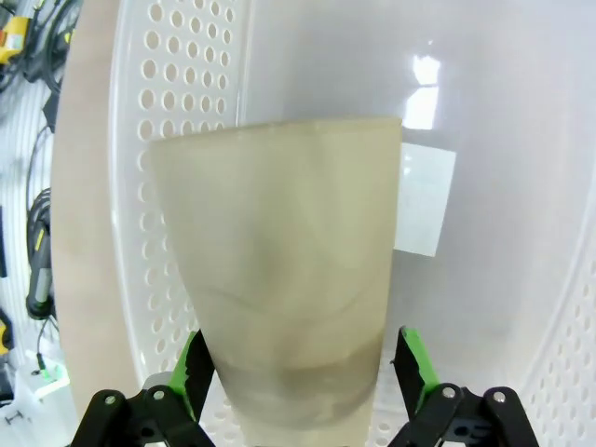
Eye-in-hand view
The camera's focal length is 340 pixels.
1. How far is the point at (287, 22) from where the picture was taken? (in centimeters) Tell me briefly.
Depth: 16.8 cm.
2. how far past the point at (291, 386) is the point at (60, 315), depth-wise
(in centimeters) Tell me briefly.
by 15.3 cm
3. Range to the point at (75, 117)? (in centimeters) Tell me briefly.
21.9 cm, roughly.
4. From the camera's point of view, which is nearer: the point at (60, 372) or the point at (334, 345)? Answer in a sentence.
That's the point at (334, 345).
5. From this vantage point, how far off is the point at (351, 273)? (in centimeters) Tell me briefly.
Around 9.3 cm.
